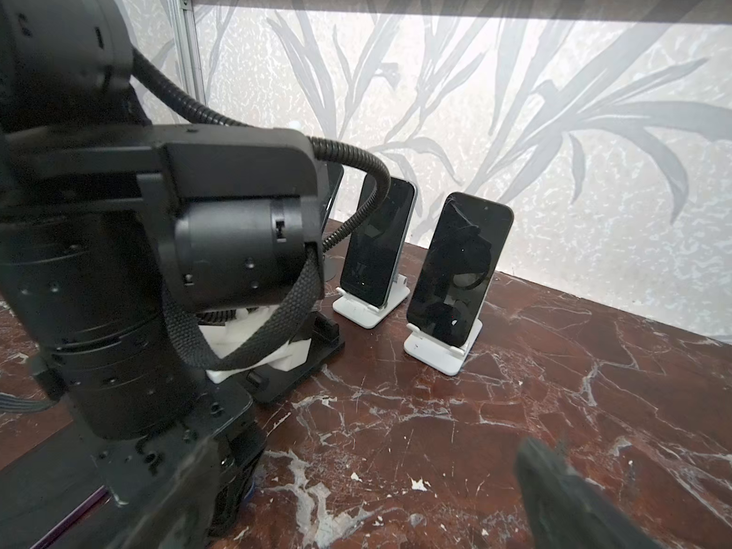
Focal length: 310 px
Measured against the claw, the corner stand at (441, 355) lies right.
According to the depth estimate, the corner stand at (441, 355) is 355 millimeters from the camera.
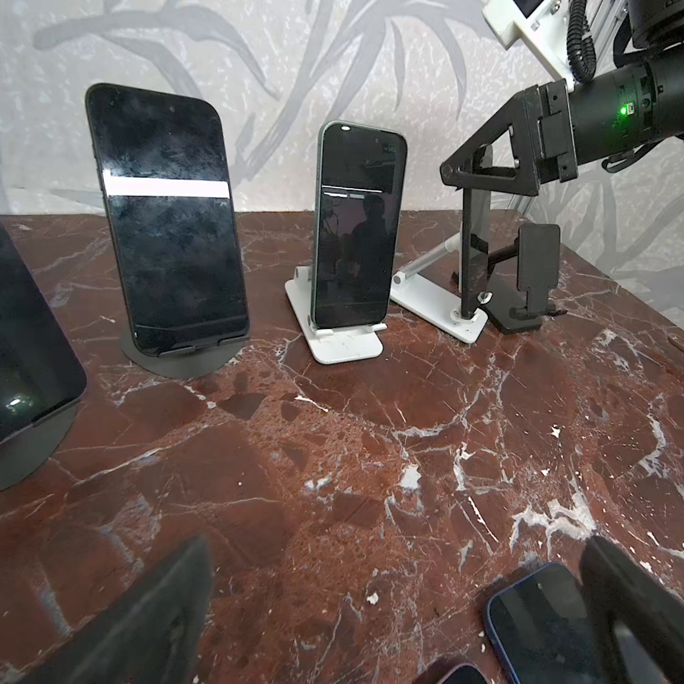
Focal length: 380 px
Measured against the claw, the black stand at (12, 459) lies left.
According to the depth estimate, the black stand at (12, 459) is 209 millimeters from the camera.
